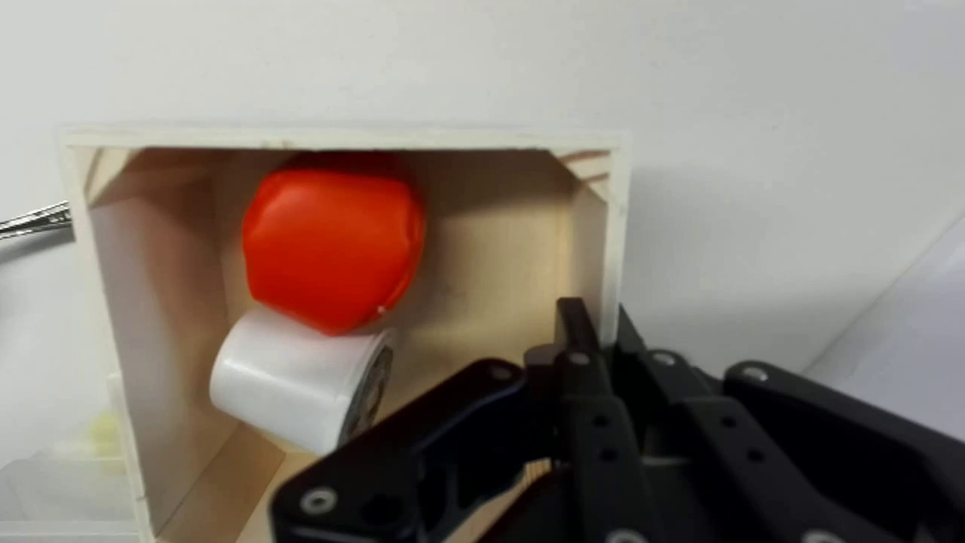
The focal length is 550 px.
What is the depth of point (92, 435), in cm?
30.3
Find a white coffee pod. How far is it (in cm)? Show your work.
Location: (287, 380)
Opposite edges: (213, 369), (379, 398)
Apparent span = √((379 − 213)² + (398 − 369)²) = 169 px
Physical span ≈ 4.8 cm
Depth = focal length × physical span ÷ apparent span = 550 × 4.8 ÷ 169 = 15.6 cm
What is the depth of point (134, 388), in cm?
14.3
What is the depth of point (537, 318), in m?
0.19
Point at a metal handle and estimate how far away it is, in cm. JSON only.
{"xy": [42, 219], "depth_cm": 25.6}
